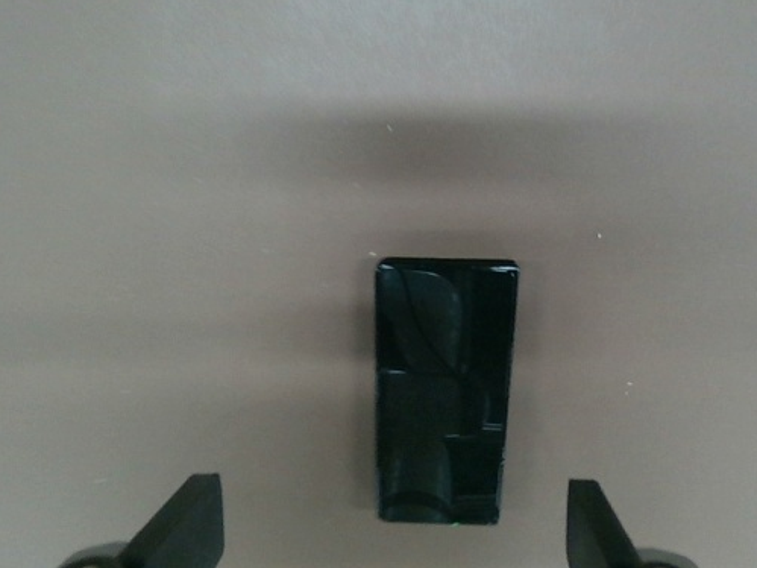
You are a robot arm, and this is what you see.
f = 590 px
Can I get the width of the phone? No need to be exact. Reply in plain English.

It measures about 3 inches.

